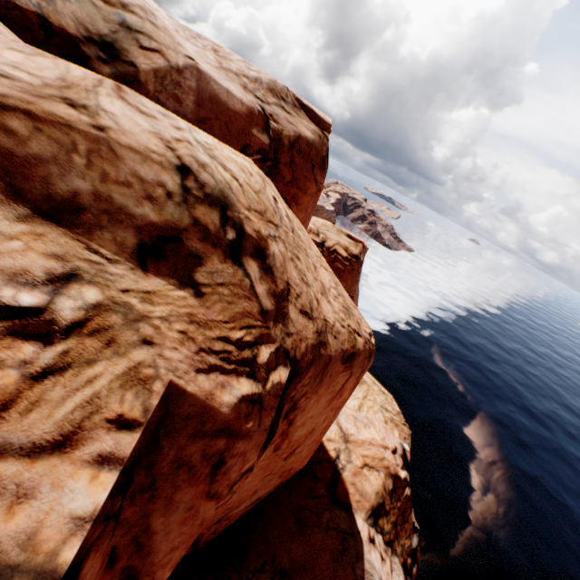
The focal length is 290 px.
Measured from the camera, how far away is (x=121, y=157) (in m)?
4.16

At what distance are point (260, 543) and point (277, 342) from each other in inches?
418

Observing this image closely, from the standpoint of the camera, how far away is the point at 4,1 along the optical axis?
493 centimetres

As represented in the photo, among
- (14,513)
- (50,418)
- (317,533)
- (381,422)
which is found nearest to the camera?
(14,513)

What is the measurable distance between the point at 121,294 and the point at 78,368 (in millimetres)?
1088

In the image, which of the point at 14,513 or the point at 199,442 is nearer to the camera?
the point at 14,513

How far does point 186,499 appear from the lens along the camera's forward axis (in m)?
3.88

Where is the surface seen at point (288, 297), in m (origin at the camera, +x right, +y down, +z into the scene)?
(-0.03, 0.18, 6.67)

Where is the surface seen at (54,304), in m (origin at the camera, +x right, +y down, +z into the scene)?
(-2.52, 0.15, 3.11)

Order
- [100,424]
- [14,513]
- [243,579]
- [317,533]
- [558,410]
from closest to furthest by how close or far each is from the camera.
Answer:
[14,513]
[100,424]
[243,579]
[317,533]
[558,410]

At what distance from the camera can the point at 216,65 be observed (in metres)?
10.5

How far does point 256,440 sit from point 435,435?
1843 inches

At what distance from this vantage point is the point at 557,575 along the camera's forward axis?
105 ft

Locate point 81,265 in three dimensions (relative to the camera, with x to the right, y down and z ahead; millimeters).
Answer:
(-2542, -292, 3529)

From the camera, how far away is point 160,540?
369cm

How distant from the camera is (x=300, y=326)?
6844 millimetres

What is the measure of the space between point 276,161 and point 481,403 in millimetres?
61961

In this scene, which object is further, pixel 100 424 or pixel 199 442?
pixel 199 442

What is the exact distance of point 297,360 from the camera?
6457 mm

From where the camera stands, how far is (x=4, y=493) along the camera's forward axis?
2250 millimetres

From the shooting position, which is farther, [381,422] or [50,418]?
[381,422]

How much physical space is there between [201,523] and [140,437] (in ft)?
6.56

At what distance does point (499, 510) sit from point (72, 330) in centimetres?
5082
